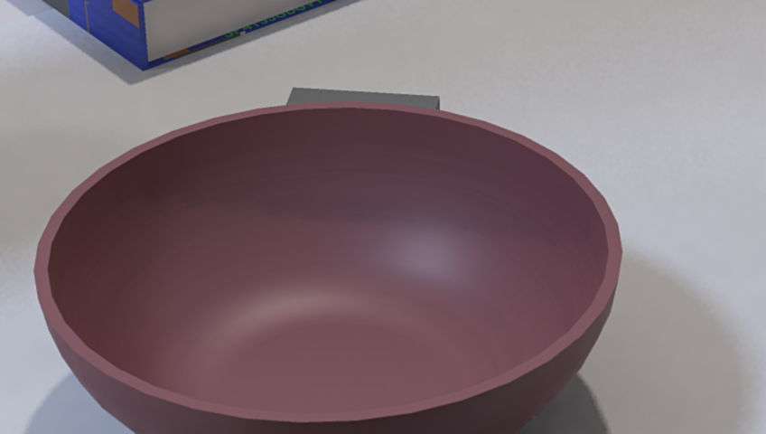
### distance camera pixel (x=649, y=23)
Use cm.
Somewhere near 77.3cm.

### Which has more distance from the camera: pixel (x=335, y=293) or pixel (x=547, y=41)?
Pixel (x=547, y=41) is farther.

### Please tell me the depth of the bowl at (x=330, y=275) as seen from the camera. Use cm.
About 65.5cm.

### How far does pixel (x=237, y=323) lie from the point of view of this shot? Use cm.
64.5cm, roughly.

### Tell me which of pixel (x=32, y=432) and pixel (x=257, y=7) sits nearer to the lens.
Going with pixel (x=32, y=432).

